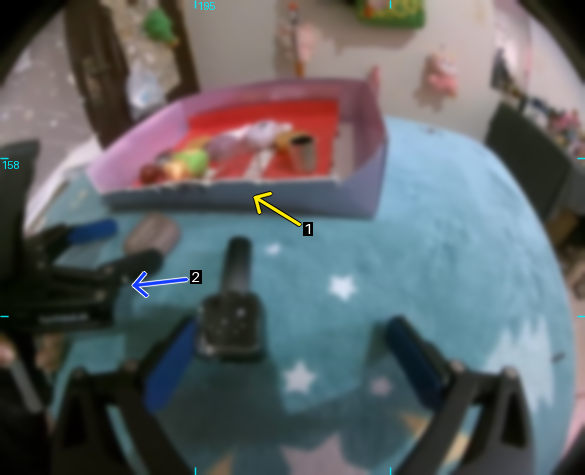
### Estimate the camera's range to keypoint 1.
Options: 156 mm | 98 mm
156 mm

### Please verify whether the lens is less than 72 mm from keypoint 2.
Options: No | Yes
No

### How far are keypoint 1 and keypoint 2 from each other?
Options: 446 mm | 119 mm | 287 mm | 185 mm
119 mm

